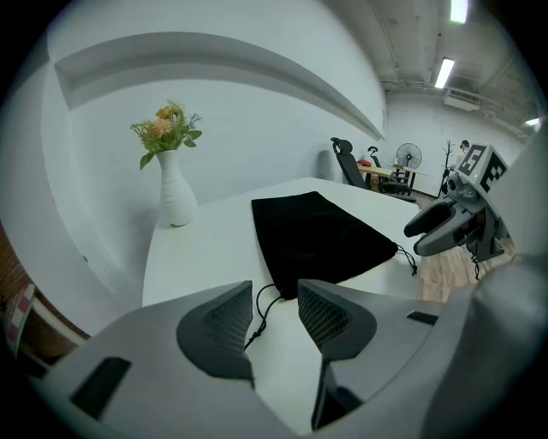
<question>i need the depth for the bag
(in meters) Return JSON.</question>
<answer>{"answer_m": 0.252}</answer>
